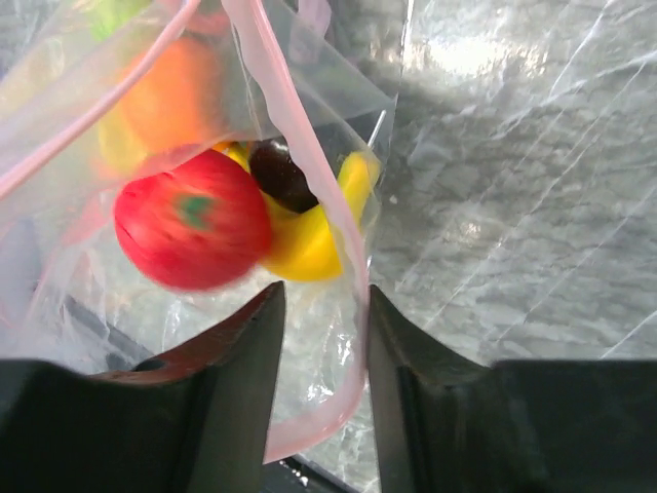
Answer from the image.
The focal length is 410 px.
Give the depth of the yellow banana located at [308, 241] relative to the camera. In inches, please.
7.3 in.
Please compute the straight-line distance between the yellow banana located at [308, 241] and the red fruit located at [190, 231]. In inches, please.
2.0 in.
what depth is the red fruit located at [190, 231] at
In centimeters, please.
17.4 cm.
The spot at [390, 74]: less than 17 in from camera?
Yes.
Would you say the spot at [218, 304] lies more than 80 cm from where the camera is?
No.
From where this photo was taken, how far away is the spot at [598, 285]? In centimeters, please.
19.8 cm.
